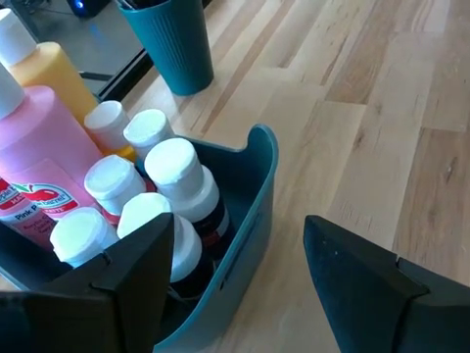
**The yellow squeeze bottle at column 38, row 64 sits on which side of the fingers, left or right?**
left

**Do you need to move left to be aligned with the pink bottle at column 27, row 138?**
yep

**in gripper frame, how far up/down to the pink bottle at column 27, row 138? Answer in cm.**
up by 2 cm

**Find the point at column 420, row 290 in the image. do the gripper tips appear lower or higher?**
higher

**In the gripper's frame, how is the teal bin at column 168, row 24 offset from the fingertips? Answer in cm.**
left by 5 cm, up by 9 cm, forward by 23 cm

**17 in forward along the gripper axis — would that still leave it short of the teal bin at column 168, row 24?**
nope

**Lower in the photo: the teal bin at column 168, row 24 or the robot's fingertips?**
the robot's fingertips

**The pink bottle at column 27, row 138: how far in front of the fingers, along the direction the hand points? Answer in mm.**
about 48 mm

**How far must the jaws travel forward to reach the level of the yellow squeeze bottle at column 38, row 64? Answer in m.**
about 0.10 m

